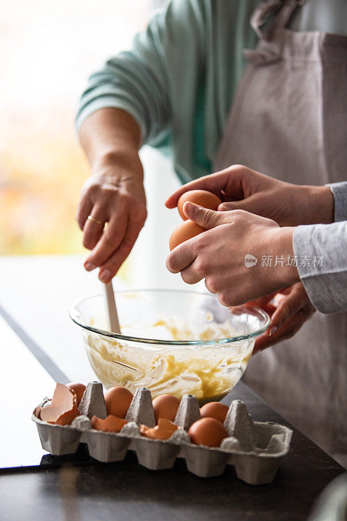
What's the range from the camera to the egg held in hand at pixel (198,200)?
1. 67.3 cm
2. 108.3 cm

2.

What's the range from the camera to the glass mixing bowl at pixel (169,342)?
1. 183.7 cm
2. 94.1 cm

2.

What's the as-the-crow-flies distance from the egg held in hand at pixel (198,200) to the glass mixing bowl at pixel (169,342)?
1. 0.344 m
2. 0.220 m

2.

